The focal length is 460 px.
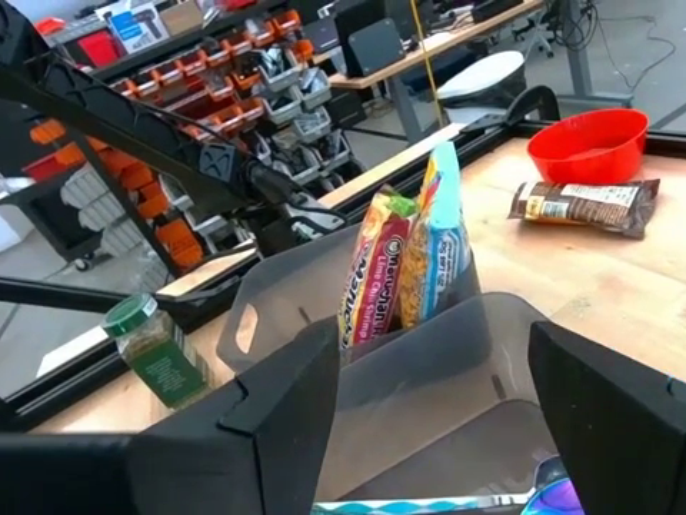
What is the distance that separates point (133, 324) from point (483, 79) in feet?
6.557

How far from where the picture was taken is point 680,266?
319 mm

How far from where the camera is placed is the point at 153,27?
76.52 inches

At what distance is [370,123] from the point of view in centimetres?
462.3

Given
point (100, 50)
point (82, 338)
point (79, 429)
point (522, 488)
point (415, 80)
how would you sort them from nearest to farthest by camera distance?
point (522, 488) → point (79, 429) → point (82, 338) → point (100, 50) → point (415, 80)

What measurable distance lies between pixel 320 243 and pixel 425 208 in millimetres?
152

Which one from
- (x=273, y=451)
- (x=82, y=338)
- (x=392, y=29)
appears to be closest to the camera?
(x=273, y=451)

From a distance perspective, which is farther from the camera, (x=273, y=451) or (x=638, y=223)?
(x=638, y=223)

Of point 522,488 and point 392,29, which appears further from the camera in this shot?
point 392,29

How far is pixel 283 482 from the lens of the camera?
70mm

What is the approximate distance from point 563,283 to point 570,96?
10.229 ft

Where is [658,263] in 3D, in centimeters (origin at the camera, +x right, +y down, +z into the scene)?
(24.3, 0.5, 33.2)

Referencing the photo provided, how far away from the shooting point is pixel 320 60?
2.273m

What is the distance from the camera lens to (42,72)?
0.391m

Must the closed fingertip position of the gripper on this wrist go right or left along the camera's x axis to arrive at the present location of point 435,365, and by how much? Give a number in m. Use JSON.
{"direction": "right", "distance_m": 0.036}

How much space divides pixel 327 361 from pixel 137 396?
1.561ft

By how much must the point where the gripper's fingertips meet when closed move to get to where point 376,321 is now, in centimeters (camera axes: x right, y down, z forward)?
(0.4, 2.7, 22.5)

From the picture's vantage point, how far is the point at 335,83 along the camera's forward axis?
2.340 meters

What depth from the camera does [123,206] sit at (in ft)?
8.190

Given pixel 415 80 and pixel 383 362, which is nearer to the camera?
pixel 383 362

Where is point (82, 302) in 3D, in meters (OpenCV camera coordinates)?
(-0.275, 0.048, 0.516)

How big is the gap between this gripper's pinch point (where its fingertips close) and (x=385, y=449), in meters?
0.218

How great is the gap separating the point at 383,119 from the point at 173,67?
276.6 centimetres

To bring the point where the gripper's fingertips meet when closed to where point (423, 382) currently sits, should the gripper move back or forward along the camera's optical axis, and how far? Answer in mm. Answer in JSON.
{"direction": "forward", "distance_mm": 177}

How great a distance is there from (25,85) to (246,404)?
41.9 centimetres

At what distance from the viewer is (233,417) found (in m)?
0.063

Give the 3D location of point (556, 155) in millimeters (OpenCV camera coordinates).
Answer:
(245, -117, 508)
